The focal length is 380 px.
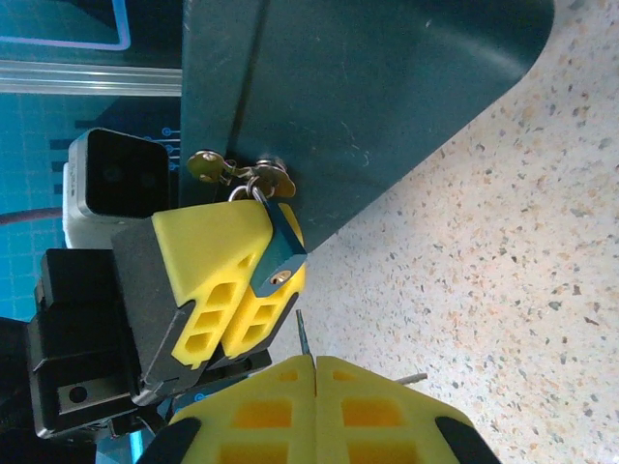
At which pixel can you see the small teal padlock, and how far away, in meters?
[279,251], 0.124 meters

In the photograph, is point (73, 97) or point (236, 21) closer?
point (236, 21)

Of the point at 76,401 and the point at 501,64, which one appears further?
the point at 76,401

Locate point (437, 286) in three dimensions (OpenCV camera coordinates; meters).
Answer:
(0.062, 0.025, 0.185)

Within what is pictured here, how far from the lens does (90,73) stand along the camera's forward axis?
0.71 metres

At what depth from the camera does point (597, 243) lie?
11.4cm

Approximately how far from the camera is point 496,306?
153mm

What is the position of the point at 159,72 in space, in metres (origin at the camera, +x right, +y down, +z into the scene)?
(-0.306, -0.329, 0.757)

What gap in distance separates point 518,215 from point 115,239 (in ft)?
0.50

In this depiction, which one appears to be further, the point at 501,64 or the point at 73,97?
the point at 73,97

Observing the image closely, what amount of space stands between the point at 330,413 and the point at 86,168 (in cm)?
15.9

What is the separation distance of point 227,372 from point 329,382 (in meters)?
0.11

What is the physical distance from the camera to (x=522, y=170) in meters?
0.14

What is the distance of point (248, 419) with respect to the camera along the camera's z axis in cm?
7.1

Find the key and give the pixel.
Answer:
(302,333)

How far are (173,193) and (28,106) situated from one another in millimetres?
699

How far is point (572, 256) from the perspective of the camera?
122mm

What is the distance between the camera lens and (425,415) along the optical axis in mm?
64

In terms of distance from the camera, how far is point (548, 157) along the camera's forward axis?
0.13 m

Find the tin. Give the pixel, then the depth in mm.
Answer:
(387, 97), 94 mm
